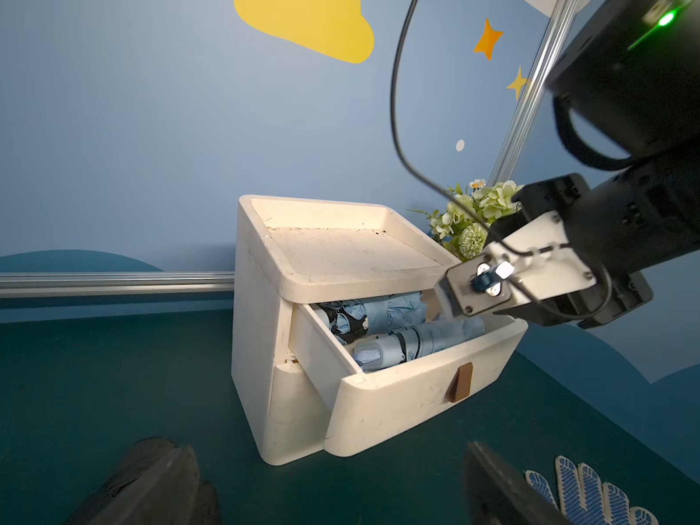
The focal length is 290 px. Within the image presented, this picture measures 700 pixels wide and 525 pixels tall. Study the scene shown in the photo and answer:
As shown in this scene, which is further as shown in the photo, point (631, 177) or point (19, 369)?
point (19, 369)

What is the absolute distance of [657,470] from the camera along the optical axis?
48.5cm

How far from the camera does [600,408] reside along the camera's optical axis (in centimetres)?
59.5

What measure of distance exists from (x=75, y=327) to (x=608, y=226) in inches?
26.54

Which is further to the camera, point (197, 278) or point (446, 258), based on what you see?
point (197, 278)

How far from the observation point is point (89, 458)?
29.8 centimetres

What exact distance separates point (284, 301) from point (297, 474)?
0.733 ft

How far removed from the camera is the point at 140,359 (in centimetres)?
42.8

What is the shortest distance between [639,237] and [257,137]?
0.52 meters

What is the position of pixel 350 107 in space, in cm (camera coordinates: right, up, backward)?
(-0.3, 27.5, -57.9)

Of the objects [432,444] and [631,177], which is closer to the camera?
[631,177]

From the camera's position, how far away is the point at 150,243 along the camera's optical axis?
524mm

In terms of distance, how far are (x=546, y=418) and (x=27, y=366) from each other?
0.82 meters

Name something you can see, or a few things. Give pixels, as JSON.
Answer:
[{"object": "cabinet", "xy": [258, 319]}]

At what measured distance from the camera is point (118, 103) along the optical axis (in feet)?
1.38

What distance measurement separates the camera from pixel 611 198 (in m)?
0.19

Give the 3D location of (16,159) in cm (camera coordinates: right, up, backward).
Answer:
(-47.6, 13.9, -39.1)

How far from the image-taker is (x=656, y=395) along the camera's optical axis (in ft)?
1.76
